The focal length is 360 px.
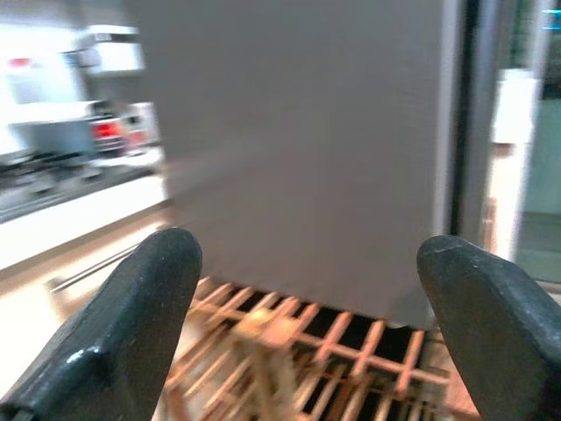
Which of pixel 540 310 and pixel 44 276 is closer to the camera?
pixel 540 310

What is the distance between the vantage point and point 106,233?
1.725 ft

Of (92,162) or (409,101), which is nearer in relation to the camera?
(409,101)

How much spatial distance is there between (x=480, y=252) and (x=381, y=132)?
0.307m

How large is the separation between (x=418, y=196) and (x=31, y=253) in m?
0.457

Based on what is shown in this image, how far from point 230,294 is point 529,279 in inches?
21.61

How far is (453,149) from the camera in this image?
34.3 cm

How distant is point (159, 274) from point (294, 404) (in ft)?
1.669

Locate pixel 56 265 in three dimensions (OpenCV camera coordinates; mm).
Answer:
(-299, 73, 468)

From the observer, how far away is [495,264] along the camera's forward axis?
0.247ft

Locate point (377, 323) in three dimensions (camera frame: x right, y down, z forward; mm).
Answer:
(123, 149, 469)

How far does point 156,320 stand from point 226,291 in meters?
0.533

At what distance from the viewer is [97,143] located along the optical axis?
2.885 feet

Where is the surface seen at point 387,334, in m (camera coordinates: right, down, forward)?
(0.136, 0.164, 0.467)

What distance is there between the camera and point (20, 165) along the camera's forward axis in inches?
31.56

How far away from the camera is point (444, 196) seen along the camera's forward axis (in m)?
0.363

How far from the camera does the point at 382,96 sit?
1.169 ft

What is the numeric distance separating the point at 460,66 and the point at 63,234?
0.499 m

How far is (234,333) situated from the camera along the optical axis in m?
0.496

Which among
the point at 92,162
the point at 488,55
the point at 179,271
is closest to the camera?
the point at 179,271

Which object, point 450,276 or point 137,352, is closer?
point 137,352

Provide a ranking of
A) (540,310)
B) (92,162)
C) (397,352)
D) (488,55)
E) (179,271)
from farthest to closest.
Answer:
(92,162) > (397,352) > (488,55) > (179,271) > (540,310)

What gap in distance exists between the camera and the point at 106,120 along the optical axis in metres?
0.869
